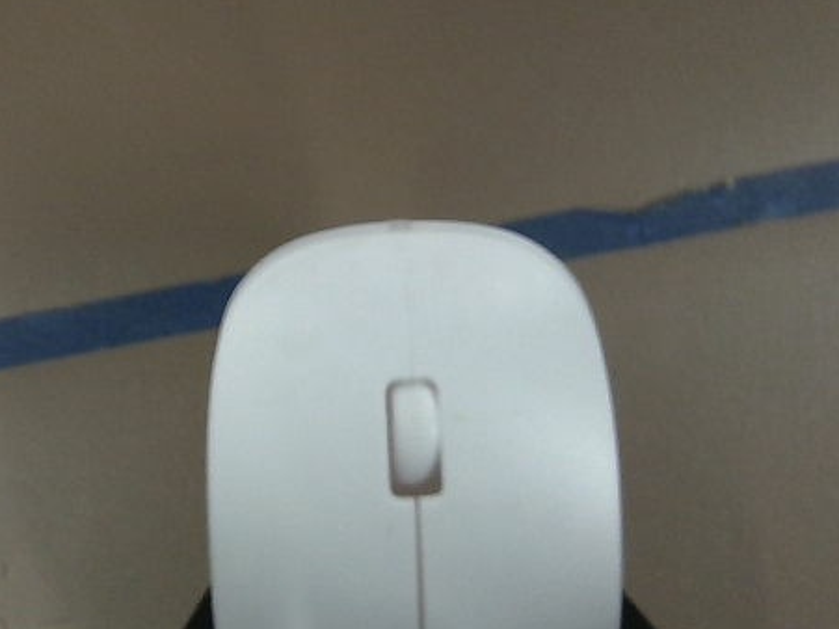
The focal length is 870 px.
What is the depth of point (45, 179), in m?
0.168
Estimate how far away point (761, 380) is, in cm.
18.4
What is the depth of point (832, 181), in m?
0.177
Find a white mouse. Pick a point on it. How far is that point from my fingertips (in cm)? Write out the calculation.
Where the fingertips would meet: at (406, 616), depth ≈ 16.0 cm
White mouse: at (415, 473), depth ≈ 12.5 cm
Ahead = object depth - fingertip depth = 12.5 - 16.0 = -3.5 cm
Right of the fingertips ≈ -0.1 cm
Down from the fingertips ≈ -3.3 cm
Straight-line distance = sqrt(ahead^2 + right^2 + down^2) = sqrt((-3.5)^2 + (-0.1)^2 + (-3.3)^2) = 4.8 cm
